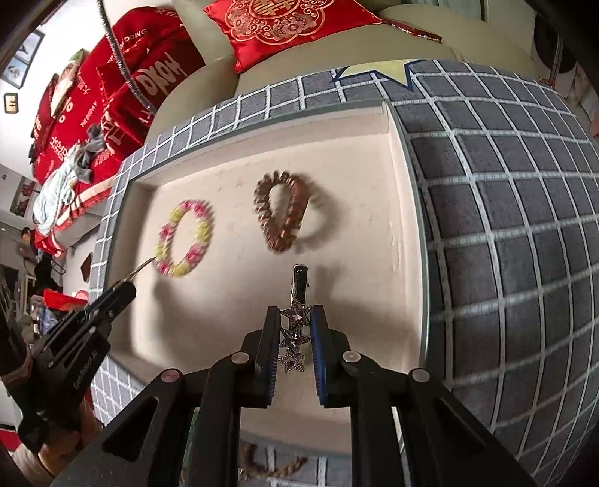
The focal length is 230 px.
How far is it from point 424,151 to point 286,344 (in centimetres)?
16.2

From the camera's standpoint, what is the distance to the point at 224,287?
165mm

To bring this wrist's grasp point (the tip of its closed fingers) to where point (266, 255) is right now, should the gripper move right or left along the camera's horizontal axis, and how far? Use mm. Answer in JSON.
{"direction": "left", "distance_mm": 19}

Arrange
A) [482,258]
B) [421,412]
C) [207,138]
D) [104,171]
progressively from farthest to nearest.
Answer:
[104,171] → [207,138] → [482,258] → [421,412]

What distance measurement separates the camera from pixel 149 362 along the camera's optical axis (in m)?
0.184

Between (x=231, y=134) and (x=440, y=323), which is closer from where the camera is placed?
(x=440, y=323)

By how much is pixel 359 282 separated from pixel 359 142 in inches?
4.11

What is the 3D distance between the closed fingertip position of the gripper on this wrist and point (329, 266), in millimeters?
38

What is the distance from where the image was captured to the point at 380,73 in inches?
6.65

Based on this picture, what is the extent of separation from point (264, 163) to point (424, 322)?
16.5 centimetres

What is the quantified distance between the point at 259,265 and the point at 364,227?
0.075 metres

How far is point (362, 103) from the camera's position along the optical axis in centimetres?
12.6

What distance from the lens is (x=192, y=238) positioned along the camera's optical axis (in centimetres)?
19.0

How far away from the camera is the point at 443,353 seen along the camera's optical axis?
0.105 metres

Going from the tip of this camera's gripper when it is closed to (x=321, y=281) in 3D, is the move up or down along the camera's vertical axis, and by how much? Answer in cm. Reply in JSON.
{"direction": "up", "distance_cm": 2.1}

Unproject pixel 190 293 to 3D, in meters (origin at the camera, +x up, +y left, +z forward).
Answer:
(-0.031, 0.085, 0.177)

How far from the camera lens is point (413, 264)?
0.111 m

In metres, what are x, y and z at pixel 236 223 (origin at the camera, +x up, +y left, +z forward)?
(0.025, 0.045, 0.175)

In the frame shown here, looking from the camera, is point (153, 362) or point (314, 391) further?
point (153, 362)

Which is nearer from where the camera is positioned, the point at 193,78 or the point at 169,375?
the point at 169,375

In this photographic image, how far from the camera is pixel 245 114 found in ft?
0.729

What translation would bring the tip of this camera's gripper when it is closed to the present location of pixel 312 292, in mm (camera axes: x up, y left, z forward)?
(14, -10, 11)

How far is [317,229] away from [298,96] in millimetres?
158

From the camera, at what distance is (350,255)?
0.138 m

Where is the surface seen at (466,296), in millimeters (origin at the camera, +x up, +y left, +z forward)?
(-24, -103, 107)

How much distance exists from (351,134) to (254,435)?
0.212 meters

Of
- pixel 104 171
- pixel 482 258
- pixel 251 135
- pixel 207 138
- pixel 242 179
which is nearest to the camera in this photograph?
pixel 482 258
